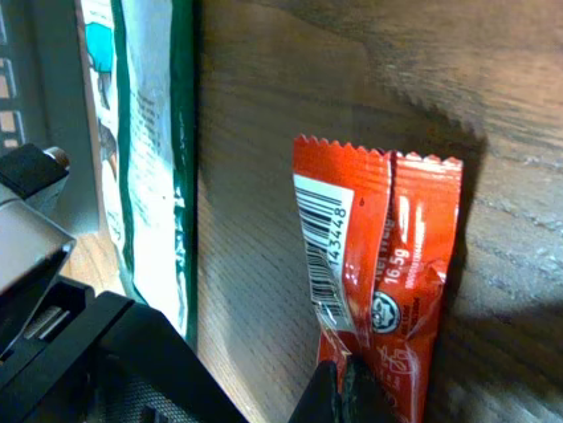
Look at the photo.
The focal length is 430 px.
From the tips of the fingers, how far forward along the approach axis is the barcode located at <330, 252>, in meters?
0.008 m.
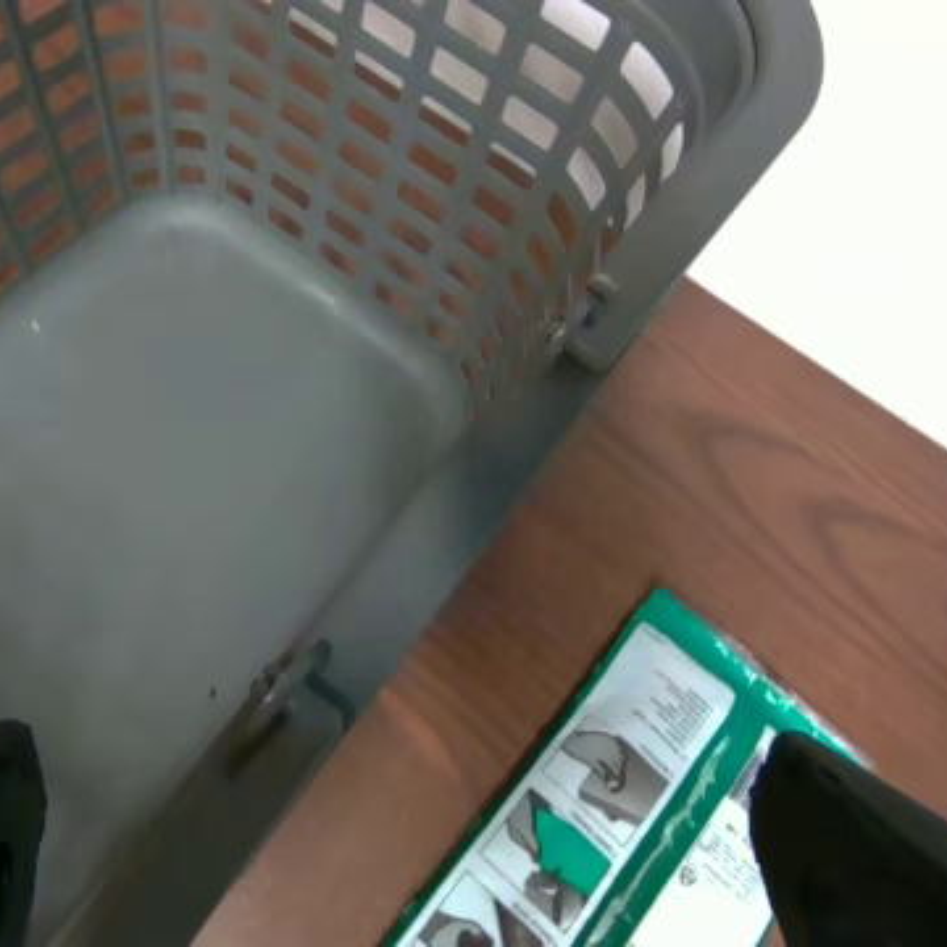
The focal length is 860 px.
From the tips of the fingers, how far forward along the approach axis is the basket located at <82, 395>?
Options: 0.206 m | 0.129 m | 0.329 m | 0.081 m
0.329 m
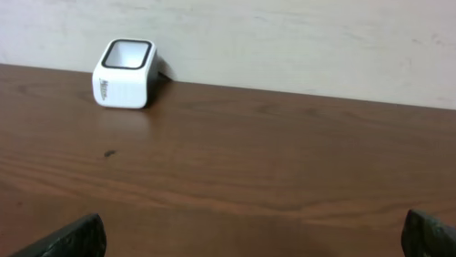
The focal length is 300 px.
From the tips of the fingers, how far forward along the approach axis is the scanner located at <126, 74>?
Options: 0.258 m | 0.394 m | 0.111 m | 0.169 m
0.394 m
